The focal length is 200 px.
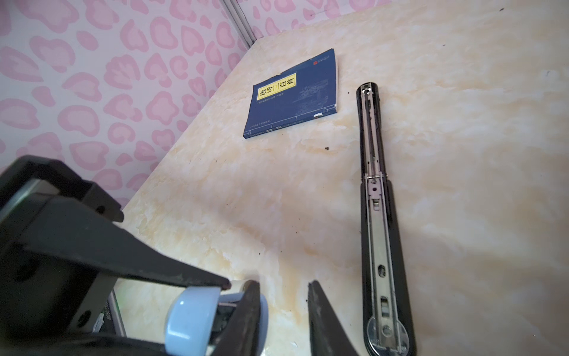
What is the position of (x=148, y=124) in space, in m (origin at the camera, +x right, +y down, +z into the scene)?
(-0.392, -0.147, 0.580)

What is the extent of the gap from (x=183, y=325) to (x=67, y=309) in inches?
2.93

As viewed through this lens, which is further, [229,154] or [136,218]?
[136,218]

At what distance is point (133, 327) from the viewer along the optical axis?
0.293 metres

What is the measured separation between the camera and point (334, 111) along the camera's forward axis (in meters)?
0.311

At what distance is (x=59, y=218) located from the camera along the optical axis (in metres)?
0.079

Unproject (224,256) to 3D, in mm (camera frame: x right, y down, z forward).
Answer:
(-81, 103, 278)

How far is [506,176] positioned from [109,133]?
2.454 feet

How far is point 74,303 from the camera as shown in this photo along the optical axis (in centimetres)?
10.2

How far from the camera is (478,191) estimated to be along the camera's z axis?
0.179 m

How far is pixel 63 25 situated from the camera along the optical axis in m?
0.427

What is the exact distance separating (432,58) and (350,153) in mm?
174

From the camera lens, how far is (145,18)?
519mm

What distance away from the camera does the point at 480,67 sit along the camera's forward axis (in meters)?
0.237

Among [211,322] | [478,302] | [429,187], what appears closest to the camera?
[211,322]

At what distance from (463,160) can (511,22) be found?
200mm

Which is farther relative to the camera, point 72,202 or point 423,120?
point 423,120
